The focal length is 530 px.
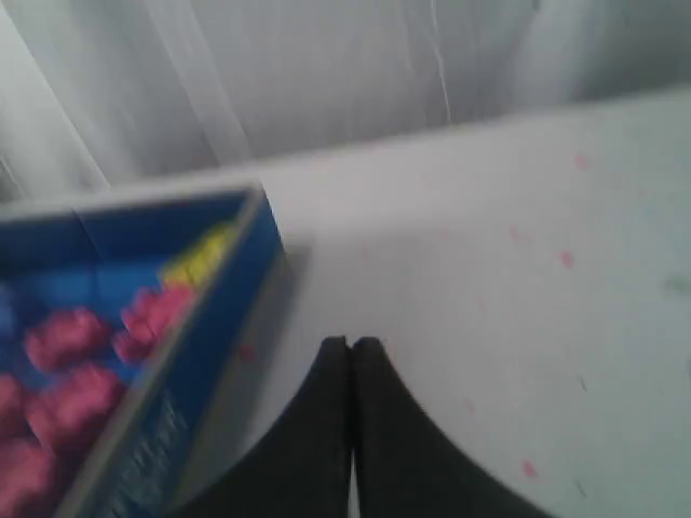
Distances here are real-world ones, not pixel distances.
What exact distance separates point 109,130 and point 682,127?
0.81 metres

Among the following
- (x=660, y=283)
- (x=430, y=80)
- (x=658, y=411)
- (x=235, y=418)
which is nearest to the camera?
(x=658, y=411)

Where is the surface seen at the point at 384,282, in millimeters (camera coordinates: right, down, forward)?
(37, 42, 475)

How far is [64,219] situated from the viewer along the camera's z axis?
21.52 inches

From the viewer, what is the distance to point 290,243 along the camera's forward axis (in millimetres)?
561

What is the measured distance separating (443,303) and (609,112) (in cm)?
41.8

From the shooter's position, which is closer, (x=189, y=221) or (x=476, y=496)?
(x=476, y=496)

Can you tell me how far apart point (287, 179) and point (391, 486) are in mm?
645

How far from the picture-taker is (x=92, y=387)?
0.40m

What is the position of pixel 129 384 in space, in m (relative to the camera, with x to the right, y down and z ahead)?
(-0.167, 0.116, 0.417)

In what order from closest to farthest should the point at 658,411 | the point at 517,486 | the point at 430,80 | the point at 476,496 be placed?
the point at 476,496 → the point at 517,486 → the point at 658,411 → the point at 430,80

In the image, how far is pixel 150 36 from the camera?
30.68 inches

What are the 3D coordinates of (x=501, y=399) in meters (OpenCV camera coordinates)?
(0.103, 0.107, 0.349)

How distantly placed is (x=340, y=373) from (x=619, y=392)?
1.005 feet

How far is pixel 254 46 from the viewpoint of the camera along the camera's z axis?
2.524 feet

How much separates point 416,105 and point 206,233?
0.41 meters

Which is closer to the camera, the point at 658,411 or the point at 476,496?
the point at 476,496

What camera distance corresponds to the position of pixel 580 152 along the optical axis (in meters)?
0.61

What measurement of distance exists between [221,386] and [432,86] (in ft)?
1.80

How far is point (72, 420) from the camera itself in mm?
378

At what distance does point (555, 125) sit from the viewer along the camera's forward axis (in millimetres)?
683

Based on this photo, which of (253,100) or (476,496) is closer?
(476,496)

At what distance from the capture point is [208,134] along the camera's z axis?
33.56 inches
